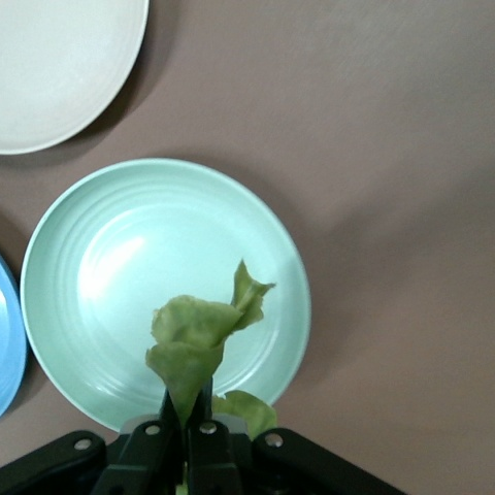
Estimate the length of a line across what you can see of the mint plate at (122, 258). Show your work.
Actual size ≈ 19.0 cm
Edge pixels: (23, 314), (303, 264)
Size in the image = √((303 - 23)² + (314 - 264)²) = 284 px
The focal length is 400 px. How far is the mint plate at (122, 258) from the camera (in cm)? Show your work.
Distance = focal length × actual size / size in the image = 400 × 19.0 / 284 = 26.8 cm
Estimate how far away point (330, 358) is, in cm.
28.0
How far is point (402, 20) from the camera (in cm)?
23.3
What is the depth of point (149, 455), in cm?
10.4
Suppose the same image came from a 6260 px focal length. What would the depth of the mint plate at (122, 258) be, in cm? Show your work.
Distance = focal length × actual size / size in the image = 6260 × 19.0 / 284 = 418.8 cm
